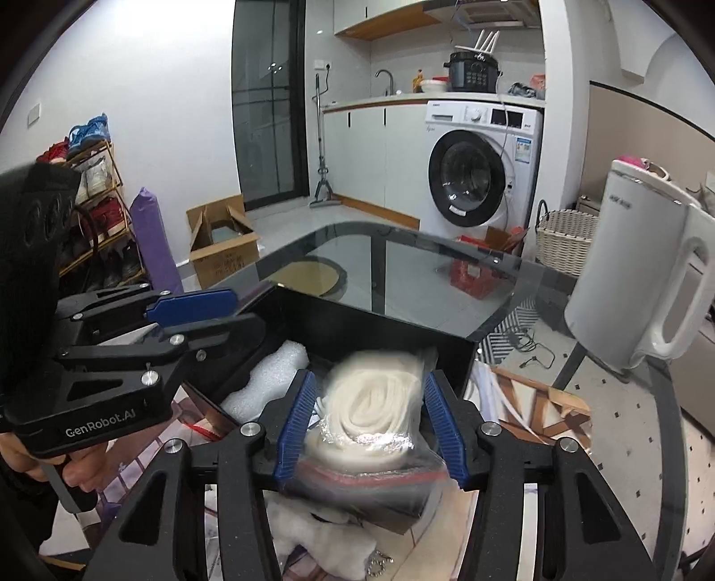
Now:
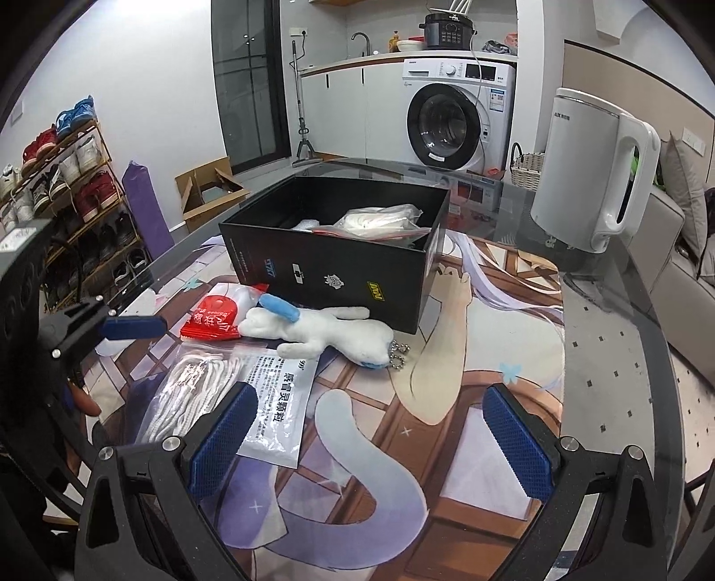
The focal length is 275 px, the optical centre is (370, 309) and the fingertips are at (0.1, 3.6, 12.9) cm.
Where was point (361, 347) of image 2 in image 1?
[334, 564]
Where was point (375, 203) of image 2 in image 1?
[381, 341]
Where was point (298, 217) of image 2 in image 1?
[280, 337]
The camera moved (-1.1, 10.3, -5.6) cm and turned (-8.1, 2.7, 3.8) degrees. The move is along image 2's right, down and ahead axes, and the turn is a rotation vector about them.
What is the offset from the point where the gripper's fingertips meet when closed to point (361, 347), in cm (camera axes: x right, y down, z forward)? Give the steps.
In image 1: (334, 564)
Lens distortion: too large to triangulate
Estimated depth ~ 17.7 cm
Right of the camera = (x - centre x) * depth / focal length = (361 - 370) * 17.7 / 275 = -0.6 cm
Down from the camera = (y - centre y) * depth / focal length = (347 - 309) * 17.7 / 275 = 2.4 cm
From the fingertips = (right, down, depth) - fingertips = (-0.6, 2.4, 17.7) - (0.1, 3.6, 12.9) = (-0.7, -1.2, 4.8) cm
Between the fingers? no
